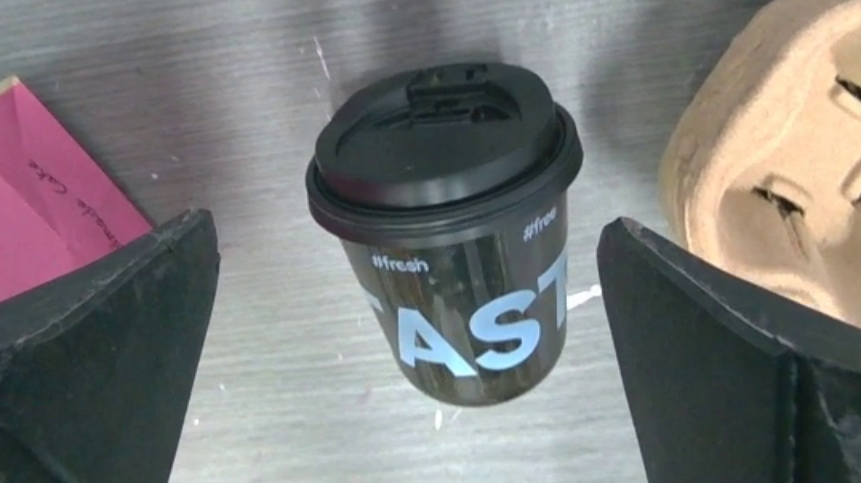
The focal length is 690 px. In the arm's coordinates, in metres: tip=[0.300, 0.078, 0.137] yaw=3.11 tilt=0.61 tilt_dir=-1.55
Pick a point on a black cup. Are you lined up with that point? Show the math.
Black cup: pixel (450, 157)
Where the gripper would land if lowered vertically: (415, 160)
Gap right in the image ~ 0.010 m
Gap up in the image ~ 0.000 m
Image right, in the arm's axes = (cos(yaw), sin(yaw)) = (cos(3.11), sin(3.11)) = (-1.000, 0.032)
Image up, in the arm's axes = (-sin(yaw), cos(yaw)) = (-0.032, -1.000)
Move = gap right * image right + gap up * image up = 0.010 * (-1.000, 0.032) + 0.000 * (-0.032, -1.000) = (-0.010, 0.000) m
New position = tip + move = (0.300, 0.078) + (-0.010, 0.000) = (0.290, 0.078) m
Distance to move = sqrt((-0.010)**2 + 0.000**2) = 0.010 m
Lined up (within 0.02 m)? 0.010 < 0.02, so yes
